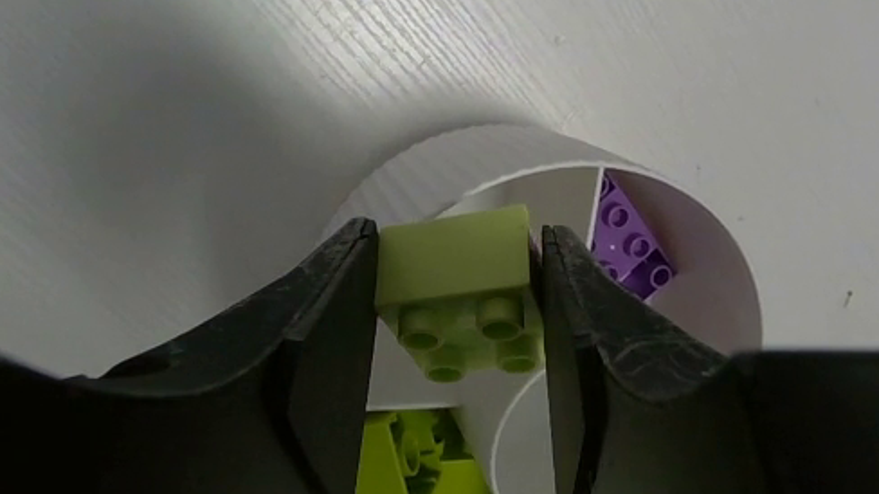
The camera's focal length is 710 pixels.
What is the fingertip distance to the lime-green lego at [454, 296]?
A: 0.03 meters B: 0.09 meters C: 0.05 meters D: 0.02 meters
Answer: D
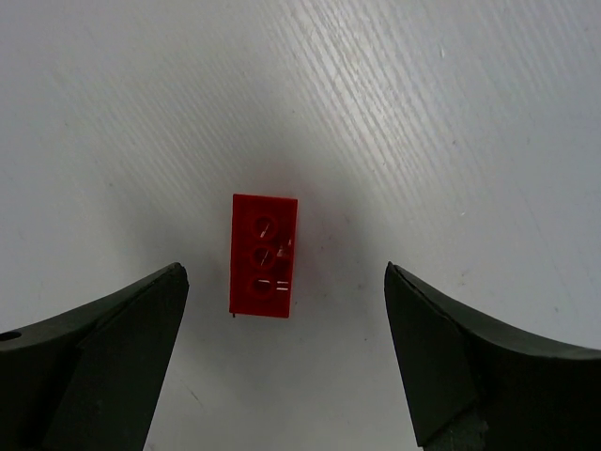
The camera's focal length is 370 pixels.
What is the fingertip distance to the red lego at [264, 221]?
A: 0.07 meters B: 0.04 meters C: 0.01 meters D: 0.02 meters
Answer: B
